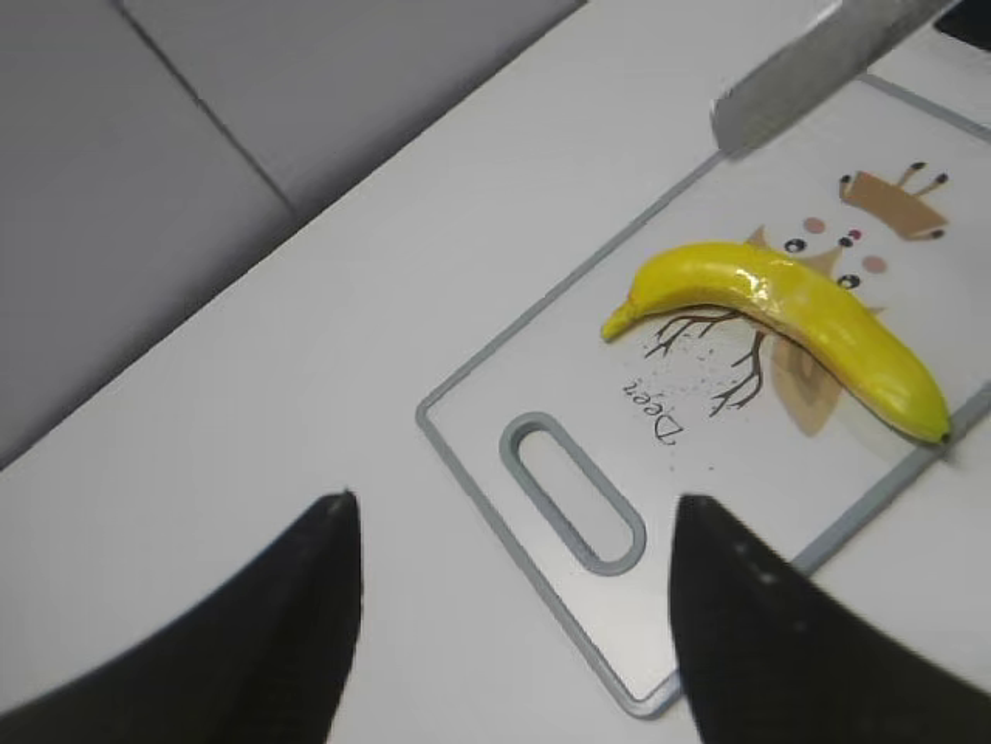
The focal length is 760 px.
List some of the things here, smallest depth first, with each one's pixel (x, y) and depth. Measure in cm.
- yellow banana: [799, 303], 39.7 cm
- white cutting board: [884, 194], 45.3 cm

